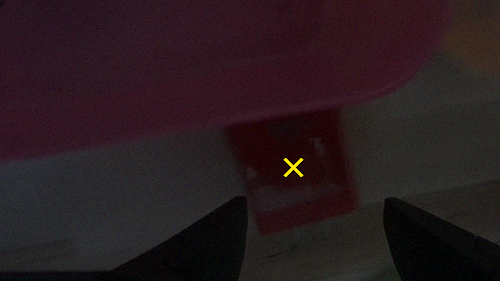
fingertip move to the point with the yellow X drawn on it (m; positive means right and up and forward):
(-0.007, +0.013, +0.011)
